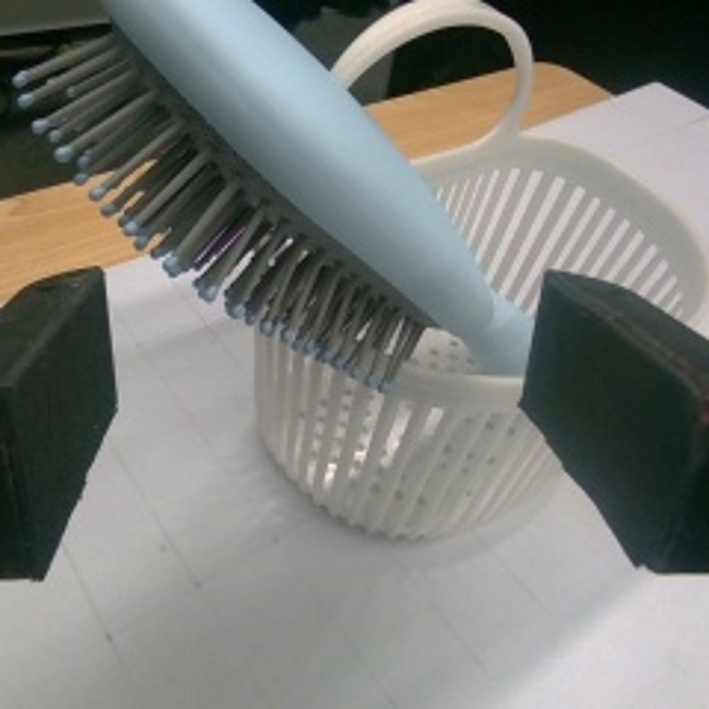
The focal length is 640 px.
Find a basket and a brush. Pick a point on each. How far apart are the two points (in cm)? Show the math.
Basket: pixel (420, 459), depth ~ 17.8 cm
Brush: pixel (264, 190), depth ~ 10.3 cm
Offset across the image ~ 6.9 cm
Depth offset = 17.8 - 10.3 = 7.5 cm
Straight-line distance = sqrt(offset across the image**2 + depth offset**2) = sqrt(6.9**2 + 7.5**2) = 10.2 cm
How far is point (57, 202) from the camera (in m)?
0.356
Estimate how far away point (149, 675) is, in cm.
18.5
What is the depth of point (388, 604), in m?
0.207
